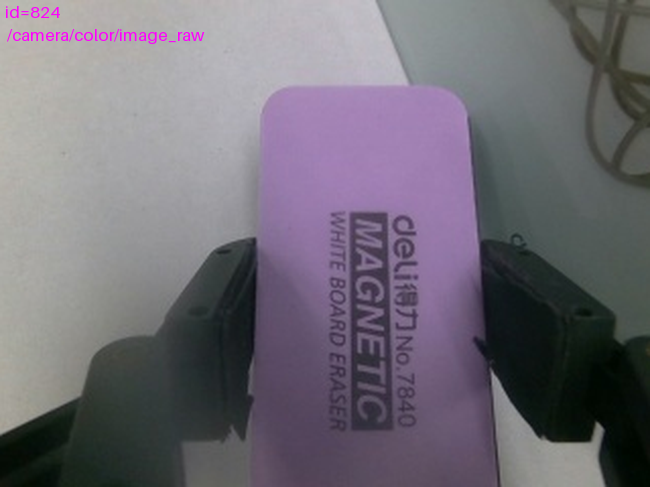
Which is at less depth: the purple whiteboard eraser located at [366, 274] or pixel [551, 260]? The nearer to the camera, of the purple whiteboard eraser located at [366, 274] and pixel [551, 260], is the purple whiteboard eraser located at [366, 274].
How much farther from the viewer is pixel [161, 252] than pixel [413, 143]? From the camera, pixel [161, 252] is more distant than pixel [413, 143] by 3.8cm.
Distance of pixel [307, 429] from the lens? The image puts pixel [307, 429] at a depth of 7.8cm.
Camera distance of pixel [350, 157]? Pixel [350, 157] appears at a camera distance of 8.8cm.
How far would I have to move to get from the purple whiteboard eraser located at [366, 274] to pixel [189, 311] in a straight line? From the purple whiteboard eraser located at [366, 274] to pixel [189, 311] it is 3.2cm.
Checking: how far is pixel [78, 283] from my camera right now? By my estimate, pixel [78, 283] is 12.4cm from the camera.
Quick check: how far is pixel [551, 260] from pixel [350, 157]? Measured in 3D, the distance from pixel [551, 260] to pixel [350, 157] is 5.7cm.
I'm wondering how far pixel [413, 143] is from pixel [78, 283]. distance from pixel [78, 283] to pixel [413, 143] is roughly 9.9cm
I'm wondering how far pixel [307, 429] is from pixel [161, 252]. In the real scene, pixel [161, 252] and pixel [307, 429] are separated by 7.2cm, point to point.
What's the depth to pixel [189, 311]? Pixel [189, 311] sits 7.0cm from the camera.
